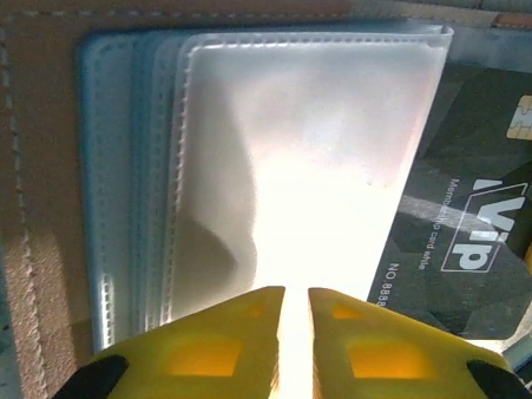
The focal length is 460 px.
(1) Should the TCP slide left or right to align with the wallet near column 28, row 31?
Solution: Left.
